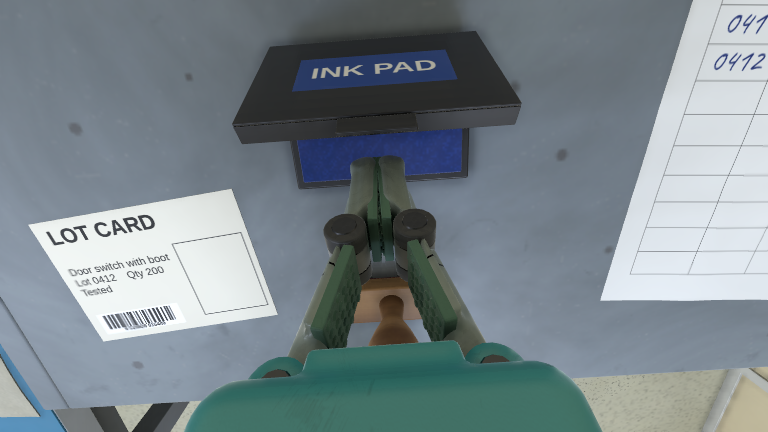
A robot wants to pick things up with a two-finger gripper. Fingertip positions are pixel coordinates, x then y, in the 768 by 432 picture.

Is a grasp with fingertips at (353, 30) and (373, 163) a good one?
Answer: Yes

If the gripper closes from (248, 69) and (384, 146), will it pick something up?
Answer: No

